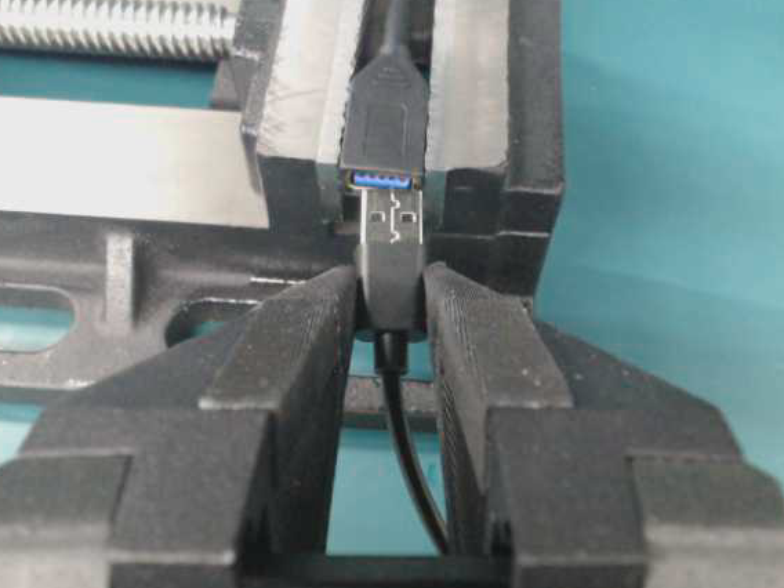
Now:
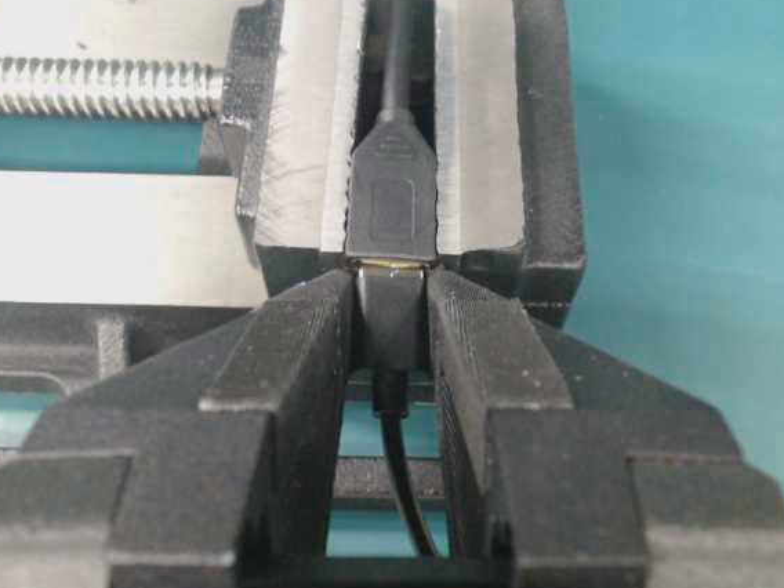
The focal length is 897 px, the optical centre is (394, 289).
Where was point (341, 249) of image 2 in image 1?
[336, 161]
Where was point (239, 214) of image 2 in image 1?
[243, 134]
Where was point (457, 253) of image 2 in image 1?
[443, 169]
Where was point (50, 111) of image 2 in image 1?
[75, 44]
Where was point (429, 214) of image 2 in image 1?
[420, 135]
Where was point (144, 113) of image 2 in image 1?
[162, 50]
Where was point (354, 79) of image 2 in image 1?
[357, 18]
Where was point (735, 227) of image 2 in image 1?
[716, 191]
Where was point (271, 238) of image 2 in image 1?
[272, 149]
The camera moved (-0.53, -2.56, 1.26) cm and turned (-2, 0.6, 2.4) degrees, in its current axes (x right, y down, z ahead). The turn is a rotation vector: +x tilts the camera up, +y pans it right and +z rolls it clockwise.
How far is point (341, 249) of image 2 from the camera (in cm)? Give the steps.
Match in image 1: (336, 161)
Lens distortion: small
With the camera's turn undone = (336, 161) rotated by (2, -0.6, -2.4) degrees = (320, 132)
Disparity in y = 132 - 249 = -117 px
Pixels from centre = 132 - 289 = -157 px
Depth = (focal length * move down - pixels from centre * move ahead) / disparity = (897 * (-2.56) - (-157) * 1.26) / (-117) = (-2296.32 - (-197.82)) / (-117) = -2098.5 / (-117) = 17.9 cm
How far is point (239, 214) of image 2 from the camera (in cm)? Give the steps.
Match in image 1: (243, 134)
Lens distortion: small
With the camera's turn undone = (243, 134) rotated by (2, -0.6, -2.4) degrees = (225, 108)
Disparity in y = 108 - 214 = -106 px
Pixels from centre = 108 - 289 = -181 px
Depth = (focal length * move down - pixels from centre * move ahead) / disparity = (897 * (-2.56) - (-181) * 1.26) / (-106) = (-2296.32 - (-228.06)) / (-106) = -2068.26 / (-106) = 19.5 cm
